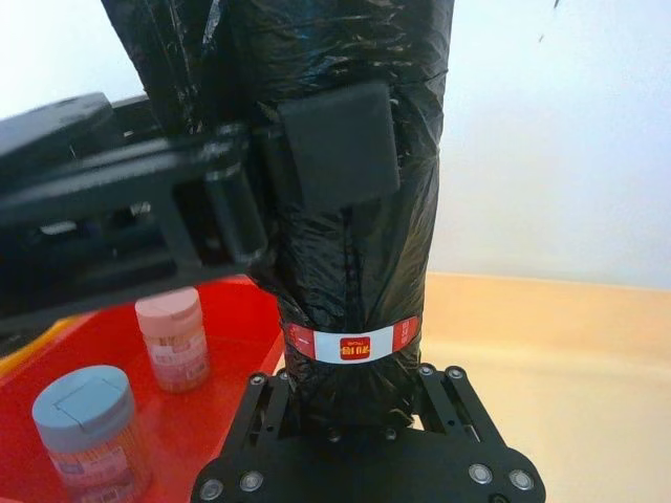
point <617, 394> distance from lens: 351 millimeters.
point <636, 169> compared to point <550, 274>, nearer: Point <636, 169>.
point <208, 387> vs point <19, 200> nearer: Point <19, 200>.
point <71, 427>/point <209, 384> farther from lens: Point <209, 384>.
